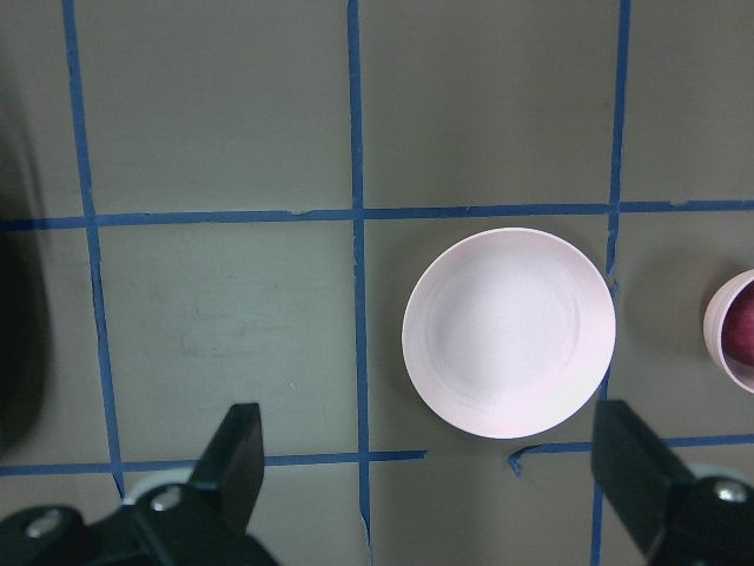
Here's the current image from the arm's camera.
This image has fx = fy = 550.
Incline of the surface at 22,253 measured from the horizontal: 0°
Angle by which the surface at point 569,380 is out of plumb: 53°
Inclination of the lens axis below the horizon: 80°
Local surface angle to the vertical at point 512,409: 63°
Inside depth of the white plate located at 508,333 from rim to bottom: 2.2 centimeters
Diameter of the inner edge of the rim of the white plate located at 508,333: 18.6 centimeters
